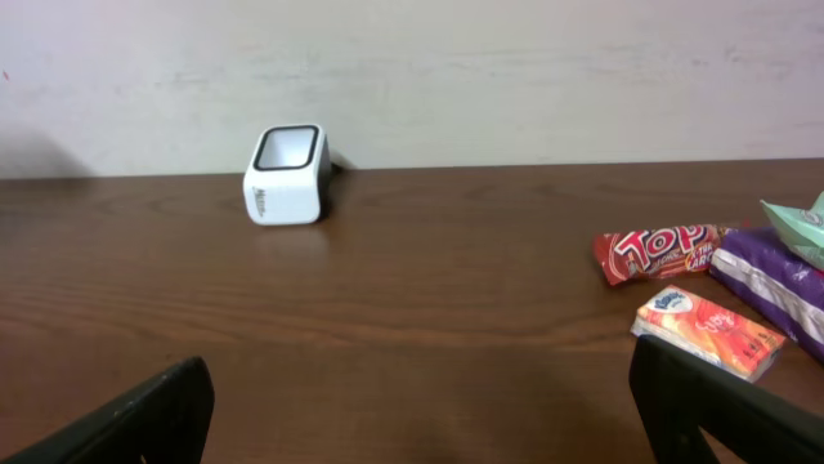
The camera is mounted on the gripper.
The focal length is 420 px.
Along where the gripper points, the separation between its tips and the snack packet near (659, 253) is 9.4 inches.
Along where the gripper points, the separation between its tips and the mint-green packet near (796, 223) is 7.3 inches.
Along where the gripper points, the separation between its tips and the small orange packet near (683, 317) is 6.5 inches.
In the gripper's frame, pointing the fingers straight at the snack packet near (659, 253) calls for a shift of 8.2 inches to the right and 3.6 inches down.
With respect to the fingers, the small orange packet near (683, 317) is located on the right.
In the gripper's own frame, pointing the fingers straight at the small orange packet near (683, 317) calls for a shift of 7.4 inches to the right and 4.0 inches down.
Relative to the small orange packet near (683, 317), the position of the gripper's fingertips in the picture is lower.
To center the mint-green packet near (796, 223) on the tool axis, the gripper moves 10.2 inches to the right and 1.6 inches down.
